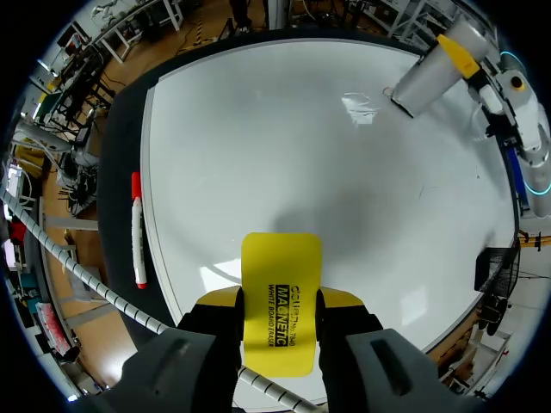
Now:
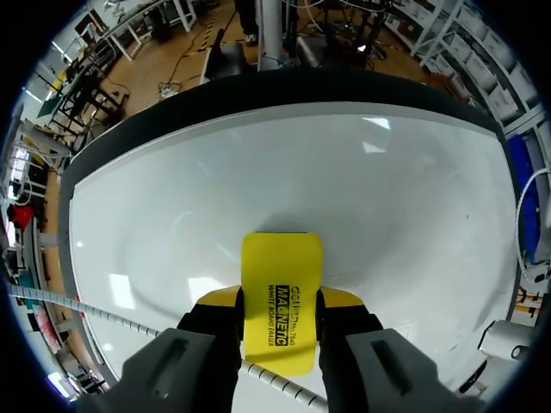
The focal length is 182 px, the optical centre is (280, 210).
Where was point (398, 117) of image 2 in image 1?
[390, 50]
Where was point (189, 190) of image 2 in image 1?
[312, 56]
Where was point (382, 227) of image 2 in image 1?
[400, 80]
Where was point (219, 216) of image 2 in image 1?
[333, 64]
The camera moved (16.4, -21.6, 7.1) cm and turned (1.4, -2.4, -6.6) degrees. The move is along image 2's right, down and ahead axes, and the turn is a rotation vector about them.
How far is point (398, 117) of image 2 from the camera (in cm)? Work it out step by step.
In image 1: (390, 50)
Lens distortion: too large to triangulate
Depth ≈ 14.4 cm
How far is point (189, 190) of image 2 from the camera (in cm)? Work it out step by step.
In image 1: (312, 56)
Lens distortion: too large to triangulate
Depth ≈ 13.9 cm
